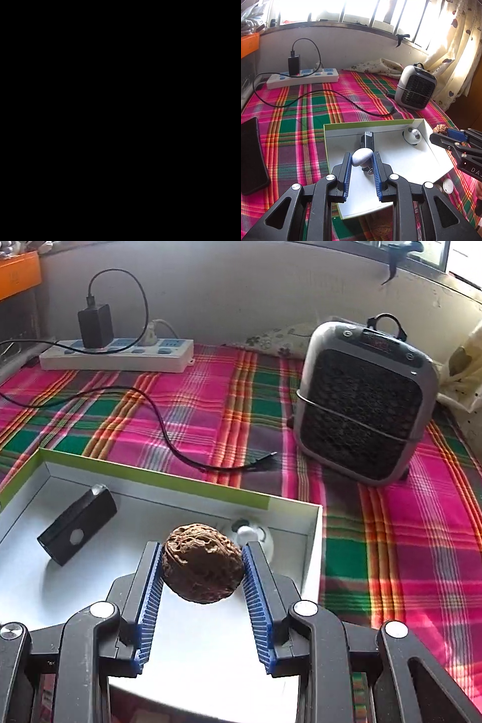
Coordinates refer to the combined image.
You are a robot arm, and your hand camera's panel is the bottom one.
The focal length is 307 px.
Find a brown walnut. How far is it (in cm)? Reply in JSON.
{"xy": [203, 567], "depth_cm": 10.1}
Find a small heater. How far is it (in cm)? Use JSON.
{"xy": [363, 403], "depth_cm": 21.5}
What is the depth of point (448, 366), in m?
0.333
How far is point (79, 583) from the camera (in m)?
0.195
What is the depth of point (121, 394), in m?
0.373
